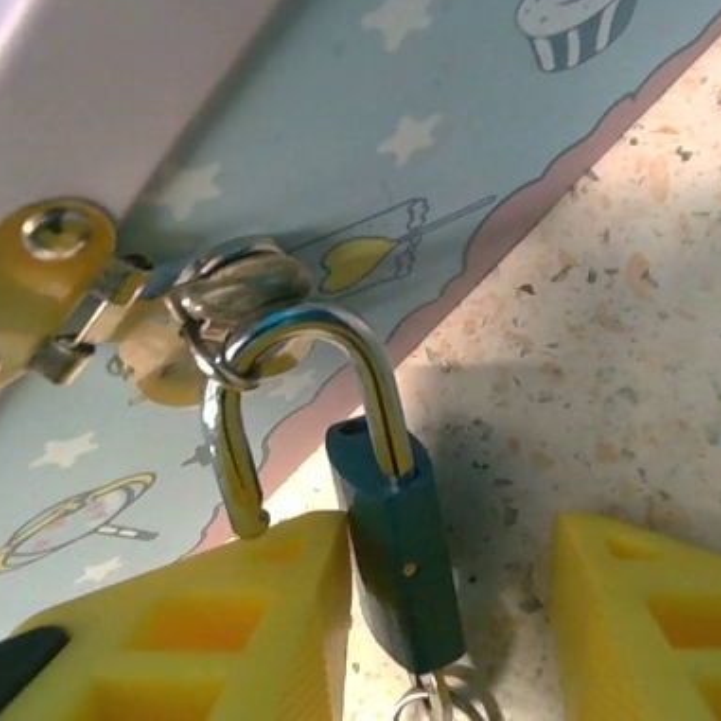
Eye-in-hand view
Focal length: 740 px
1. Which is nearer the fingertip pads, the brass hasp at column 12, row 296 or the padlock?
padlock
2. quick check: the shackle left or right of the tool tip
left
3. What offset, measured in the gripper's frame, separates the fingertips from the pale blue tin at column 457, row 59 in centimeters? Positive means left and down and forward.
(0.0, -5.9, 0.4)
4. From this vantage point, how far off is the shackle in centimeters?
7.2
